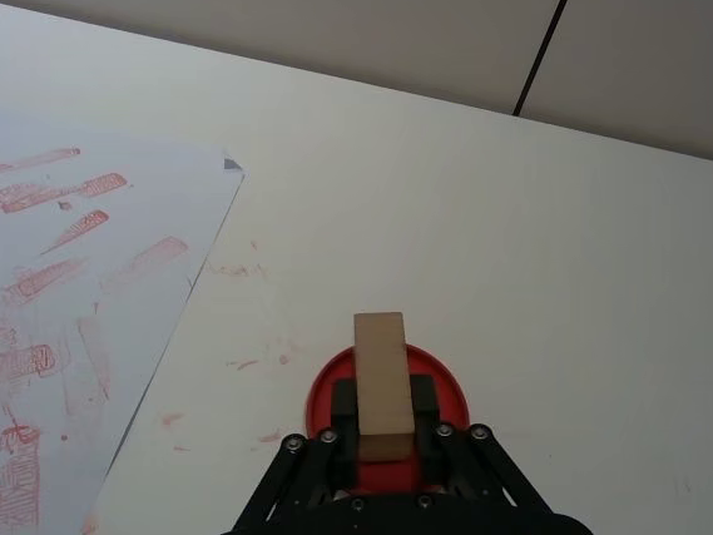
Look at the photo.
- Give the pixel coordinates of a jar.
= not found
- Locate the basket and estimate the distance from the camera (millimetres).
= not in this picture
- Any white table in view? Return a boolean.
= true
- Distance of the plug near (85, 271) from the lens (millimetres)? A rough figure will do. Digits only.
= not in this picture
